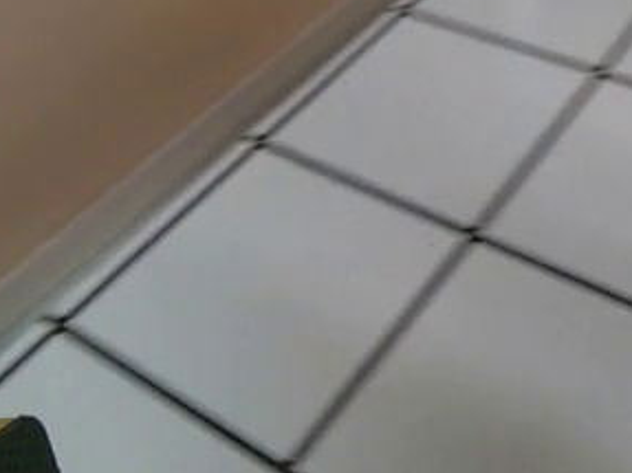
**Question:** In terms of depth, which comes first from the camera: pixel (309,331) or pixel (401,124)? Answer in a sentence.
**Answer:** I'd say pixel (309,331).

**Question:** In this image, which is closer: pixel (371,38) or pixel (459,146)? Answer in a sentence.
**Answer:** Pixel (459,146) is in front.

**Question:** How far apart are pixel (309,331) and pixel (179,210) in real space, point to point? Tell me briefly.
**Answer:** About 7.9 centimeters apart.

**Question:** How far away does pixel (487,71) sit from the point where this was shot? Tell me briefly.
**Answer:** 35.6 centimeters from the camera.

